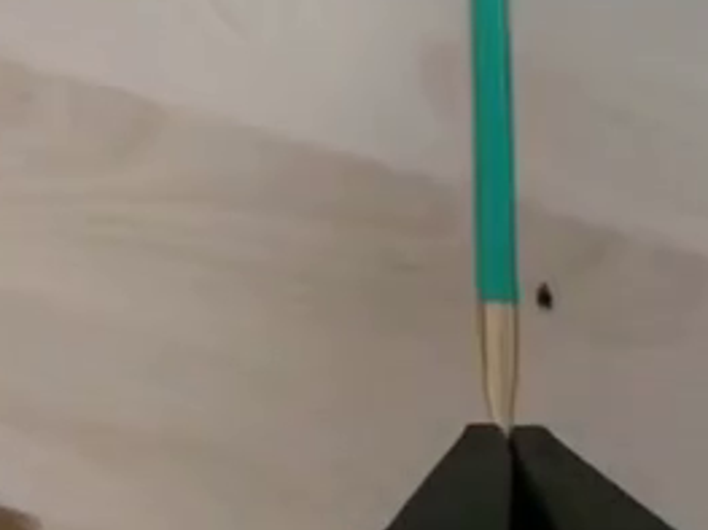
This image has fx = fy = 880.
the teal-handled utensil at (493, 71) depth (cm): 15.9
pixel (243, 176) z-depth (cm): 17.0
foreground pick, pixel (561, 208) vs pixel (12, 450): pixel (561, 208)
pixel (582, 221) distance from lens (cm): 16.2
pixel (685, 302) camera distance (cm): 16.2
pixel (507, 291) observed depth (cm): 16.7
